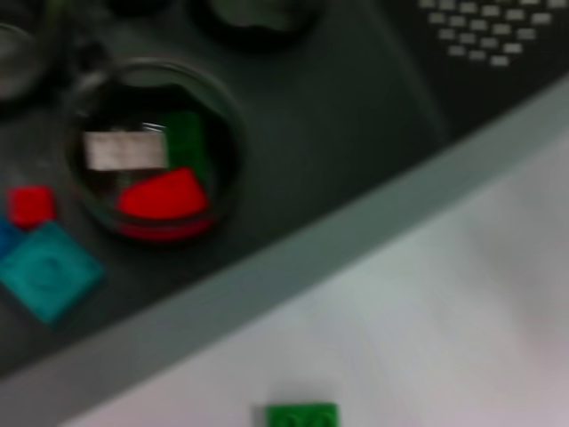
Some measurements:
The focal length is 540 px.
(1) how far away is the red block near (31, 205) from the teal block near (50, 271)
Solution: Approx. 3.0 cm.
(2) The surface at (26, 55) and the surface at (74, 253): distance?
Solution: Approx. 8.4 cm.
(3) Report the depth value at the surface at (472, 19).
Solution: Approx. 26.4 cm.
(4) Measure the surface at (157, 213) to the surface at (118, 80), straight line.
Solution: Approx. 6.0 cm.
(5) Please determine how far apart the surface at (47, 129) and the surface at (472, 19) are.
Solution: Approx. 20.8 cm.
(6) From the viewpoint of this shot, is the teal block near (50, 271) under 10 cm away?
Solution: No.
